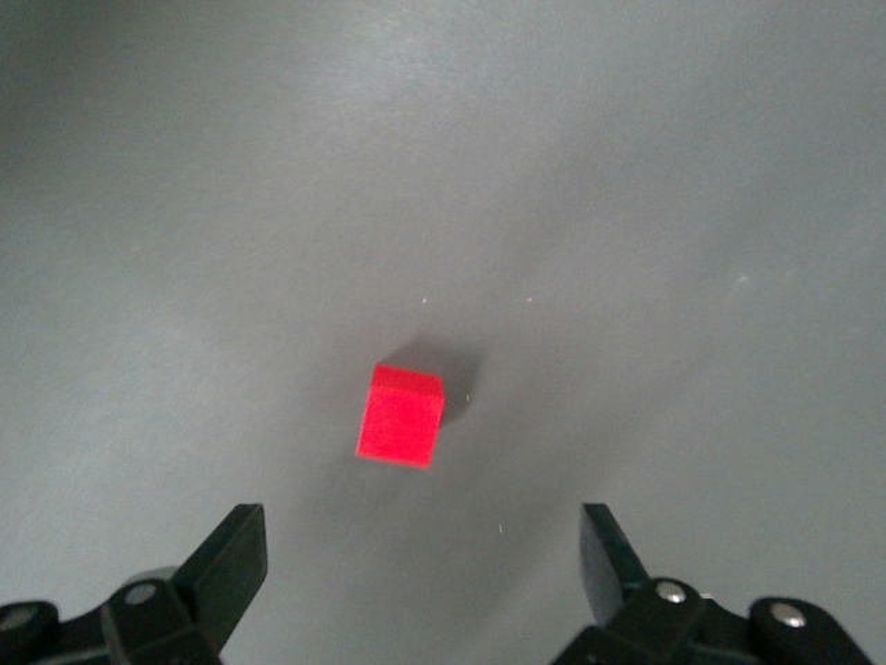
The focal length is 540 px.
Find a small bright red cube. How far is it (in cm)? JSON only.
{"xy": [404, 401], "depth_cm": 24.0}
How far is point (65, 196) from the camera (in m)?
0.251
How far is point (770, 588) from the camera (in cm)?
32.5
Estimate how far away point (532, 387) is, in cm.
28.6
